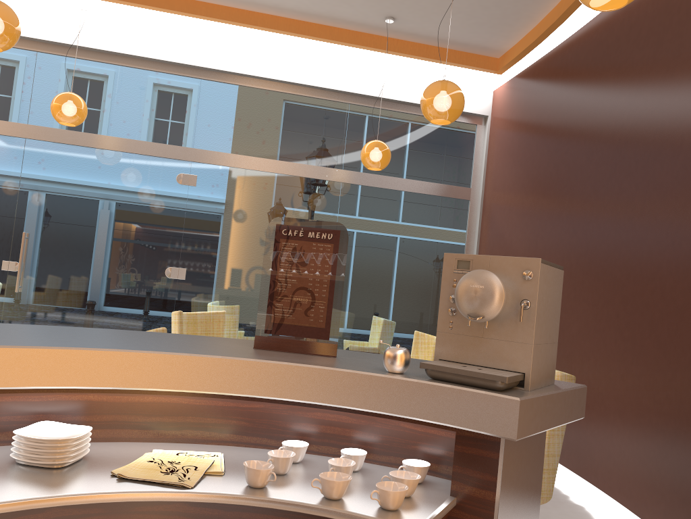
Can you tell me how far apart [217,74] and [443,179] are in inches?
109

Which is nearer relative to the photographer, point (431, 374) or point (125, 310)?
point (431, 374)

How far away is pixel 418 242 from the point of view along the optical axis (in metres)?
6.87

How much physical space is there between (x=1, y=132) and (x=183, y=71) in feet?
6.26

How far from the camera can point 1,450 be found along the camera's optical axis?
1500 mm

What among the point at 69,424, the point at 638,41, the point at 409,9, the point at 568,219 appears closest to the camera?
the point at 69,424

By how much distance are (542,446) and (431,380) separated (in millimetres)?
492

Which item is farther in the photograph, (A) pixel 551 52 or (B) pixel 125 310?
(B) pixel 125 310

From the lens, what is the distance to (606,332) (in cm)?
433

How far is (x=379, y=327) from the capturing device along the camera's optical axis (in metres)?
6.74

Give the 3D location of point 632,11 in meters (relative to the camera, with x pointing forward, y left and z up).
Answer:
(4.45, -2.14, 1.84)

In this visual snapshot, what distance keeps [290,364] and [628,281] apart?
329 cm

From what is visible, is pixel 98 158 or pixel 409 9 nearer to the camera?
pixel 409 9

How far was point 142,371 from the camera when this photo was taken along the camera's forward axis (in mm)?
1527

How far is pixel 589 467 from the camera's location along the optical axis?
437 cm

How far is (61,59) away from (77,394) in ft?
18.3

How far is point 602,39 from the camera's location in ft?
15.9

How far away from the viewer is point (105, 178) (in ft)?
20.3

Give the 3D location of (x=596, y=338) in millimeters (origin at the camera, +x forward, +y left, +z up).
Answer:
(4471, -1873, -592)

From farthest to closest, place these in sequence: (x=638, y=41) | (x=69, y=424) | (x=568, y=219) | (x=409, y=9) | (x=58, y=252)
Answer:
(x=58, y=252) → (x=409, y=9) → (x=568, y=219) → (x=638, y=41) → (x=69, y=424)

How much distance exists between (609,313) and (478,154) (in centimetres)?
318

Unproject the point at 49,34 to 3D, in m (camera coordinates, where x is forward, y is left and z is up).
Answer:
(6.05, 2.99, 2.28)

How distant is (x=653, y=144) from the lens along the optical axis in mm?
3986
